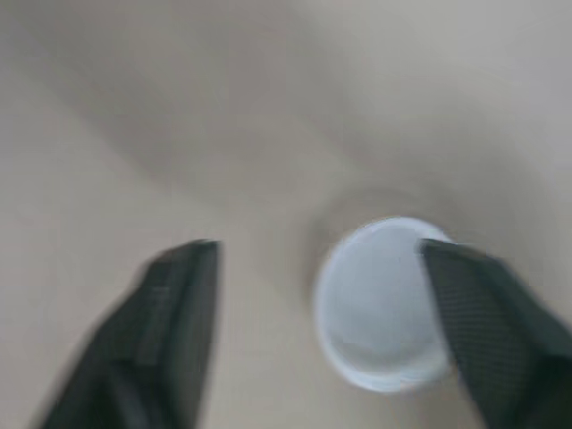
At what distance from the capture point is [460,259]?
0.08m

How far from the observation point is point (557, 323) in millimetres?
62

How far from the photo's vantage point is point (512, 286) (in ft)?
0.23

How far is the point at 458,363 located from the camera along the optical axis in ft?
0.26

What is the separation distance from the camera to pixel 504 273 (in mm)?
73

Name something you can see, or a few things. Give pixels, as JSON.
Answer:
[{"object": "small round translucent lid", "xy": [383, 303]}]

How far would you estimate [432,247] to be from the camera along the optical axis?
9.6 centimetres

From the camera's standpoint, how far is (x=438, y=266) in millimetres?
92

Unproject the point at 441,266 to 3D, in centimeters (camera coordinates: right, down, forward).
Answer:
(4.0, 1.3, 9.0)

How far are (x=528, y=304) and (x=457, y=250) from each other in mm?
21

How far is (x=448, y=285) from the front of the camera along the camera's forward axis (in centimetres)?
8.7

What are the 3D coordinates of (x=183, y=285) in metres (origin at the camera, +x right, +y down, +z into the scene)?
(-0.020, 0.013, 0.067)
